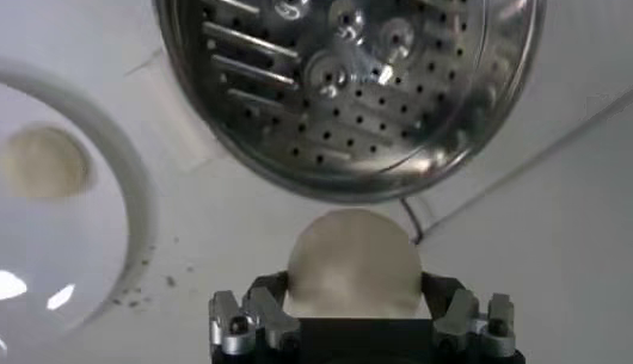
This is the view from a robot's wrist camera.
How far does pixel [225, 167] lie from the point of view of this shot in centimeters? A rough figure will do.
50 cm

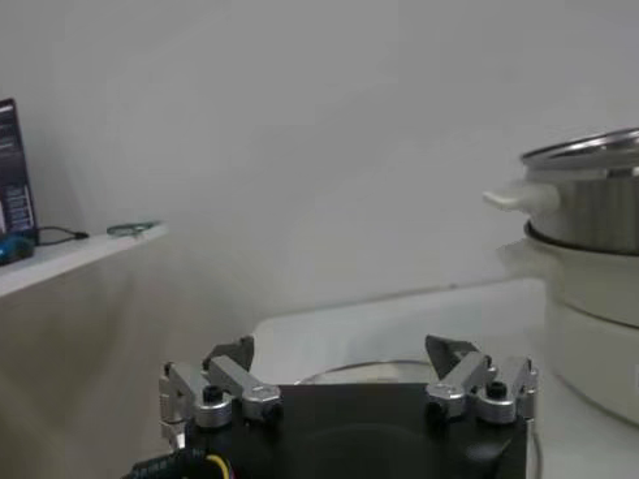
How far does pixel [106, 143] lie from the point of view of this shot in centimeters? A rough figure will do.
79 cm

